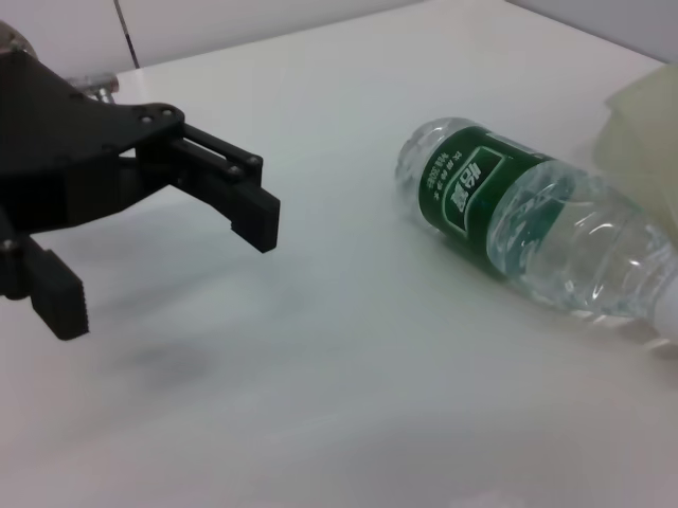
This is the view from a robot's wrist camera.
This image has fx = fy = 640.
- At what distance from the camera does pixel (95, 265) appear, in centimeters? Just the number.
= 38.9
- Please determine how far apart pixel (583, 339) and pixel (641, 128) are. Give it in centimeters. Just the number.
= 14.4
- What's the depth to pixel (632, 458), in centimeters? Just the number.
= 24.0
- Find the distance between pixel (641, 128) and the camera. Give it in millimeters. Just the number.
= 365
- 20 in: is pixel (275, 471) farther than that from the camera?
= nope
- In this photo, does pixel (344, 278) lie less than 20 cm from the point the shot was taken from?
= nope
